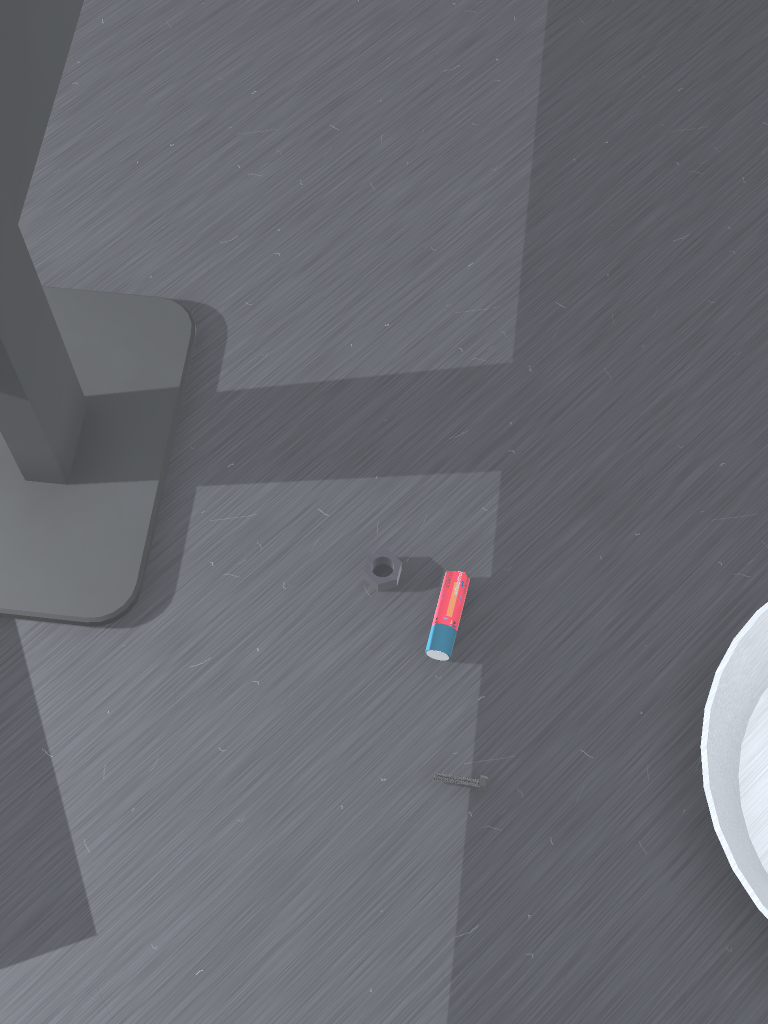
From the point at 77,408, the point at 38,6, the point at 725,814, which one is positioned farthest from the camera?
the point at 77,408

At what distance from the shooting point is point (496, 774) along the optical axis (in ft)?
2.521

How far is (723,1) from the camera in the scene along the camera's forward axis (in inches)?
40.02

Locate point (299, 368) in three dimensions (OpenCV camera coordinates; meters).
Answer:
(-0.052, -0.088, 0.885)

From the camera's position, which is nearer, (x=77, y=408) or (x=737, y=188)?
(x=77, y=408)

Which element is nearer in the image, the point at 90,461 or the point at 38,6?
the point at 38,6

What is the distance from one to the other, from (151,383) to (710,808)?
406mm

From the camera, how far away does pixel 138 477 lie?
2.762ft

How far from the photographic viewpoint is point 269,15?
101.8 centimetres

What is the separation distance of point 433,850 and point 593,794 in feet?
0.294

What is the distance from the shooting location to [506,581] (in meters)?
0.819

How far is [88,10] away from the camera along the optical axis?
1.023 meters

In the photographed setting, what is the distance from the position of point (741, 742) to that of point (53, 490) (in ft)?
1.347

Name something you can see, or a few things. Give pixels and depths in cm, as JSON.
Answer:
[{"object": "bolt", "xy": [464, 781], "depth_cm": 76.2}]

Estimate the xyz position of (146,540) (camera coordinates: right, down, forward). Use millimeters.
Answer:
(-135, 16, 824)

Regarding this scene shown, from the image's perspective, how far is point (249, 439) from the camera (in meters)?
0.863

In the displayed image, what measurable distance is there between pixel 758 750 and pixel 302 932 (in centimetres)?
25.7

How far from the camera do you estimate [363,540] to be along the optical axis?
83.2cm
